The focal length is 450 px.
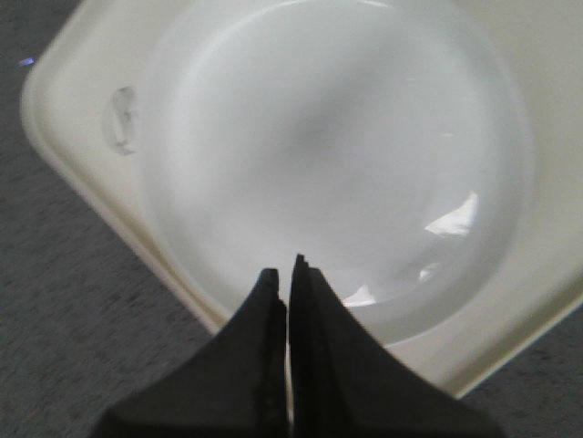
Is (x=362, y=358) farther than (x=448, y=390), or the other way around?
(x=448, y=390)

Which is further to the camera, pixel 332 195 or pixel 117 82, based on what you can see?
pixel 117 82

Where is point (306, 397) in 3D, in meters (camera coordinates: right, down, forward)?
(0.003, 0.037, 0.085)

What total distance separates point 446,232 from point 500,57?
0.285 feet

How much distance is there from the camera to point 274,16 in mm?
227

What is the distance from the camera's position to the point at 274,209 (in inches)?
9.22

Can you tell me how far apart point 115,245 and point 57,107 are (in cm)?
8.3

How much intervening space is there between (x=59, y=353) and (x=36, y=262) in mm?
55

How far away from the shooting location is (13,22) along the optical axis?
264 mm

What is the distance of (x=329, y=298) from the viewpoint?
101mm

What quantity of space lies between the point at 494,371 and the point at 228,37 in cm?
20.9

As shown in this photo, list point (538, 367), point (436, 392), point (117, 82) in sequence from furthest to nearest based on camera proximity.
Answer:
point (117, 82), point (538, 367), point (436, 392)

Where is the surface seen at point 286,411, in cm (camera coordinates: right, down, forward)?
(-0.1, 3.8, 8.1)

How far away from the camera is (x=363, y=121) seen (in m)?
0.225

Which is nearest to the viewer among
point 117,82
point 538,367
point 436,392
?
point 436,392

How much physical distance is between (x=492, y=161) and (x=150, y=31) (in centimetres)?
18.8

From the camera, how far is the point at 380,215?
0.736 ft

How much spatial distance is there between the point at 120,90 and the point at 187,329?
137mm

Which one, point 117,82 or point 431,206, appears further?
point 117,82

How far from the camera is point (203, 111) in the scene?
0.237 meters

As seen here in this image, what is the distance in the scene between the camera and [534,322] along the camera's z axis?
8.33 inches

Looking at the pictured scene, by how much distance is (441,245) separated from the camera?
0.713 ft

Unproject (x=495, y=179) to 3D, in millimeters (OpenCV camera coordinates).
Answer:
(96, -9, 213)
